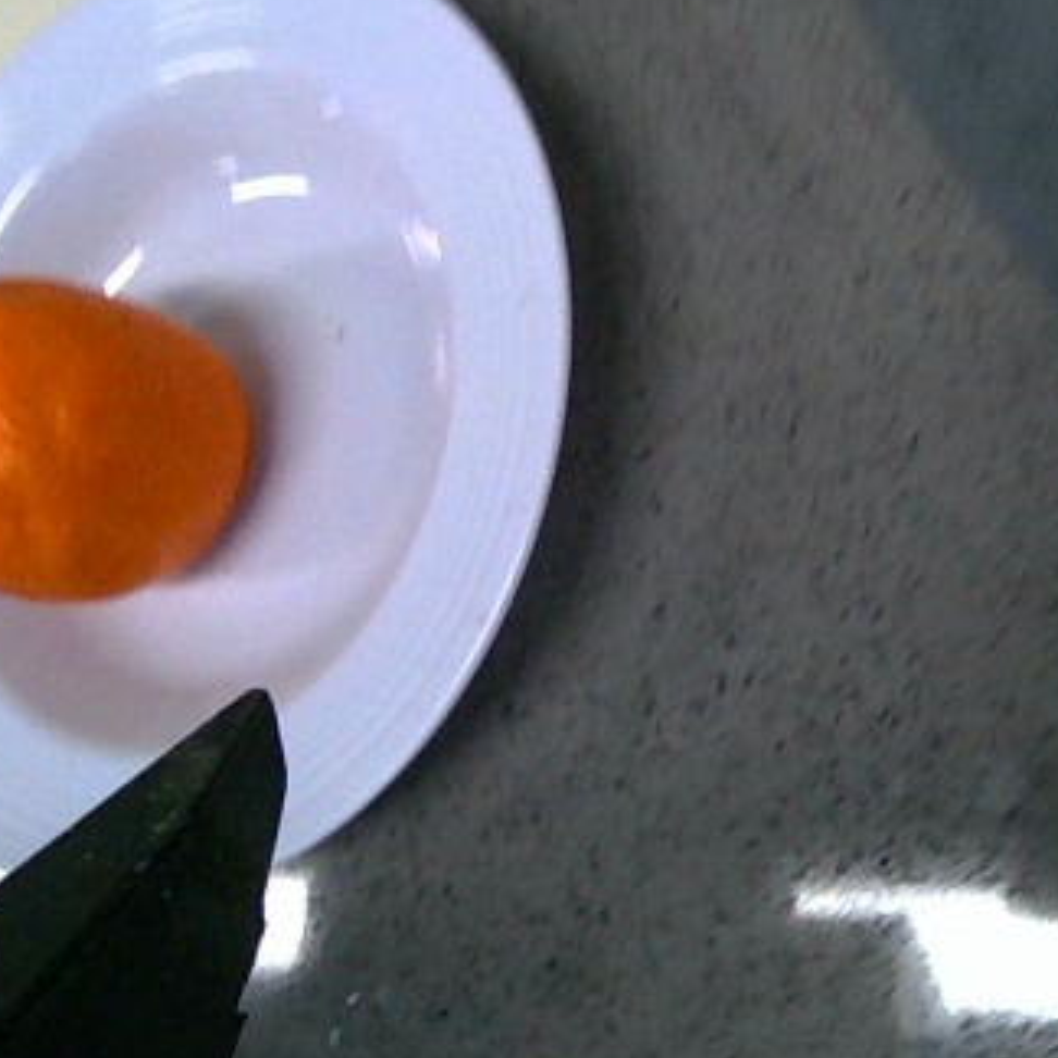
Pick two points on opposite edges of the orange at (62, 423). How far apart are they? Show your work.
Physical size ≈ 6.7 cm
Edge pixels: (14, 595), (100, 293)
Apparent size = √((100 - 14)² + (595 - 293)²) = 314 px
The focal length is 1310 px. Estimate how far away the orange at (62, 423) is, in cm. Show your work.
Distance from the camera = focal length · physical size / apparent size = 1310 · 6.7 / 314 = 28.0 cm
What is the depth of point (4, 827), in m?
0.290
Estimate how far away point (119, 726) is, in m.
0.293
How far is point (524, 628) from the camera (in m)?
0.281
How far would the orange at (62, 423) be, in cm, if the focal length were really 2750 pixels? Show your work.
Distance from the camera = focal length · physical size / apparent size = 2750 · 6.7 / 314 = 58.7 cm
